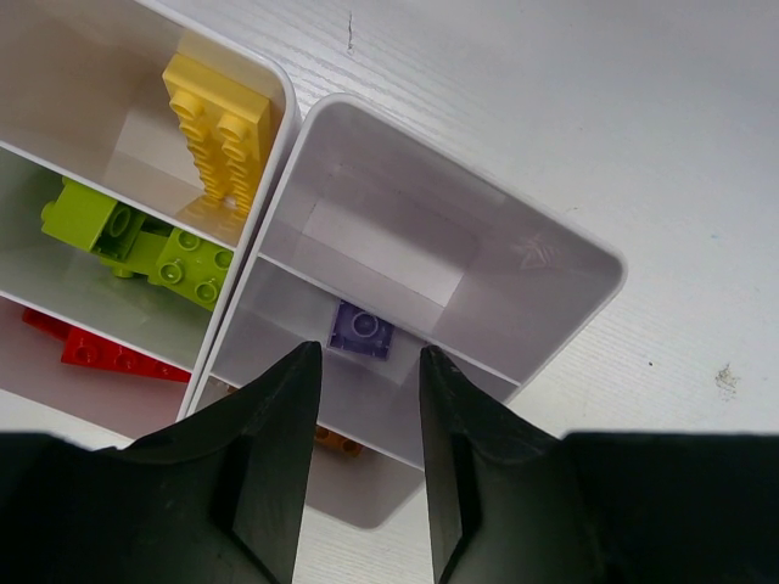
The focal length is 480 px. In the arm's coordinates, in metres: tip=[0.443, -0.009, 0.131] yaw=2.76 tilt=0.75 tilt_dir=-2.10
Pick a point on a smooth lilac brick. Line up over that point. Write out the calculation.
Smooth lilac brick: pixel (360, 333)
Going straight down, the gripper lands at: (350, 308)
Error right in the image ≈ 0.005 m
Error up in the image ≈ -0.013 m
Image right, in the arm's axes = (cos(yaw), sin(yaw)) = (cos(2.76), sin(2.76)) = (-0.928, 0.372)
Image up, in the arm's axes = (-sin(yaw), cos(yaw)) = (-0.372, -0.928)
Move = error right × image right + error up × image up = 0.005 × (-0.928, 0.372) + (-0.013) × (-0.372, -0.928) = (0.000, 0.014) m
Target = tip + move = (0.443, -0.009) + (0.000, 0.014) = (0.443, 0.005) m
Length of the move = √(0.000² + 0.014²) = 0.014 m
Lined up already (within 0.02 m)? 0.014 < 0.02, so yes
